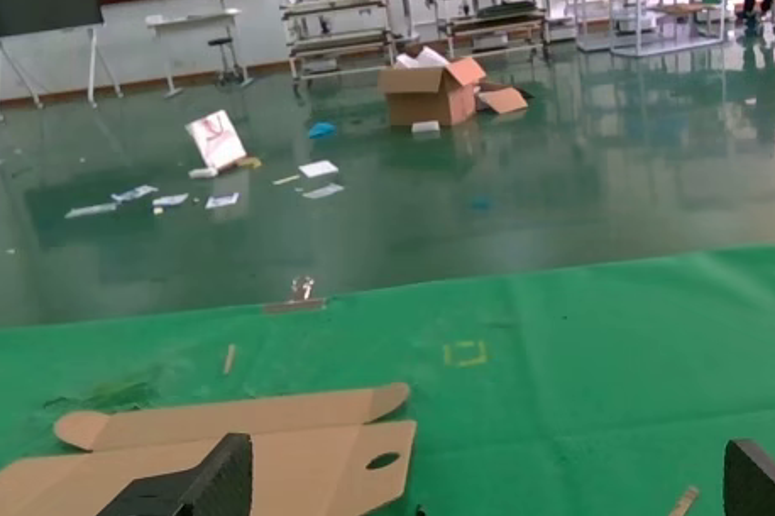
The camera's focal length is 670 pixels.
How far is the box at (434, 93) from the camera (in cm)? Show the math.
True size ≈ 58.8 cm
Edges: (386, 100), (473, 89)
Apparent size = sqrt((473 - 386)^2 + (100 - 89)^2) = 88 px
Depth = focal length * true size / apparent size = 670 * 58.8 / 88 = 447.7 cm
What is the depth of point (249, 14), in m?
6.461
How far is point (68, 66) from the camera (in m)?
6.358
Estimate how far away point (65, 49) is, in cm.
630.4
